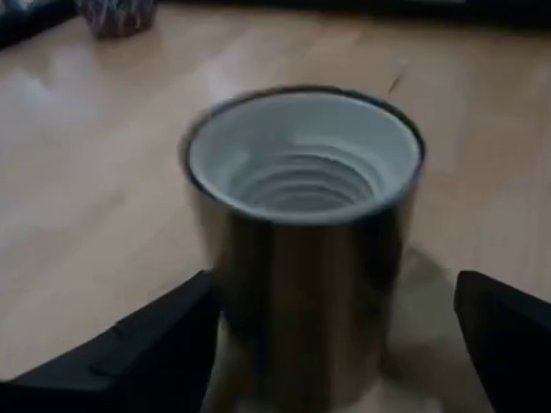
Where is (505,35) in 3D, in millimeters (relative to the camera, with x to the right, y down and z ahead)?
(164, -123, 298)

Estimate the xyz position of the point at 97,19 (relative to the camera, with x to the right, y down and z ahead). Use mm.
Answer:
(-136, -143, 337)

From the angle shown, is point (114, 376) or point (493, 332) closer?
point (114, 376)

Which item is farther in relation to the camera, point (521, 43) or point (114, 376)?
point (521, 43)

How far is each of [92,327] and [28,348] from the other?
19 millimetres

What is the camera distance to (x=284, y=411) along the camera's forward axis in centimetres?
10.8

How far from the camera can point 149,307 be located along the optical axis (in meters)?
0.083

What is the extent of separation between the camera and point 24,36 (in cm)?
36.1

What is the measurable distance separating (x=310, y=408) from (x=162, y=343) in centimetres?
5.3

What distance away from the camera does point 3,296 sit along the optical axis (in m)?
0.150

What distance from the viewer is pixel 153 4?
1.177 feet

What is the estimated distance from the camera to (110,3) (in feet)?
1.096

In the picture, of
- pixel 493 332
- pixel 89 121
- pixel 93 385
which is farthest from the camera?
pixel 89 121

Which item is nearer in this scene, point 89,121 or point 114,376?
point 114,376

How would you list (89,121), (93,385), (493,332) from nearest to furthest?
(93,385)
(493,332)
(89,121)

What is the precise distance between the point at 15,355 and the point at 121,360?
91 mm

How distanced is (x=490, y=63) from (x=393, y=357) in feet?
0.733

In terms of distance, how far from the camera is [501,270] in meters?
0.138

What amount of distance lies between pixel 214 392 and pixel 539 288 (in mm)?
104

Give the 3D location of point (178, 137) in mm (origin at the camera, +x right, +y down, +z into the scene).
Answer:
(-49, -35, 222)

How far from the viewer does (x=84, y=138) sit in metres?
0.228

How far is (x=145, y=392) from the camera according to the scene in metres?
0.065

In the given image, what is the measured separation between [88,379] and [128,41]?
1.089ft
